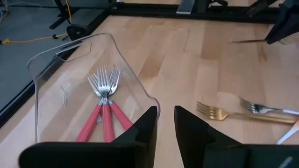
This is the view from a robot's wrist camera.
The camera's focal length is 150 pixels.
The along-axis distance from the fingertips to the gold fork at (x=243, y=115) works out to 15.1 cm.
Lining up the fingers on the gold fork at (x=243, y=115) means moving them 16.4 cm to the right and 9.6 cm down.
